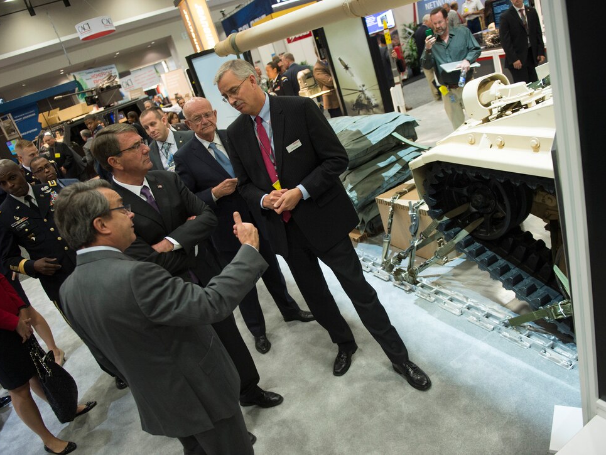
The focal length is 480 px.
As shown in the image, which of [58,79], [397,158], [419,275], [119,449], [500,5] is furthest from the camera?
[58,79]

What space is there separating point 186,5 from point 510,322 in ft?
21.2

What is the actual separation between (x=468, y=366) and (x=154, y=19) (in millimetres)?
16940

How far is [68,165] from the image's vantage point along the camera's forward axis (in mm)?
5991

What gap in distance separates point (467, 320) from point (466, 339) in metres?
0.17

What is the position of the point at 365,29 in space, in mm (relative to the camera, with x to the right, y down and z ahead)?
(670, -2103, 5066)

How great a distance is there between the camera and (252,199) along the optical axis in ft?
8.39

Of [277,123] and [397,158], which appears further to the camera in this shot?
[397,158]

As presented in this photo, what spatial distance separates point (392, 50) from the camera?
1087 cm

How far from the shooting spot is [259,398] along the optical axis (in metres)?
2.82

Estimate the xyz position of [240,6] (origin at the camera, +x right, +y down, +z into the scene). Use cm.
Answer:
(-111, -394, 855)

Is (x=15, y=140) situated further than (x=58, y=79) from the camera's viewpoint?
No

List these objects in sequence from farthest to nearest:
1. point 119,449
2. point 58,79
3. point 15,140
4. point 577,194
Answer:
point 58,79
point 15,140
point 119,449
point 577,194

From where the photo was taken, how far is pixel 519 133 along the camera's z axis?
242cm

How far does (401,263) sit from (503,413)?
64.7 inches

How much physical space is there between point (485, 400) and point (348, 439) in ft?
2.33

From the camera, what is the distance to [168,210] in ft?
7.63

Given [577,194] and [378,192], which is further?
[378,192]

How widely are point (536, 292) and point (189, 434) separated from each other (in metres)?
1.89

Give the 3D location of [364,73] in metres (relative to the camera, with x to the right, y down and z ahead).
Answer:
(0.69, -1.72, 5.31)

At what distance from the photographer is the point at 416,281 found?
340 centimetres

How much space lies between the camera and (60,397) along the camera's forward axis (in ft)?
9.72

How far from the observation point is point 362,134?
4.25 m
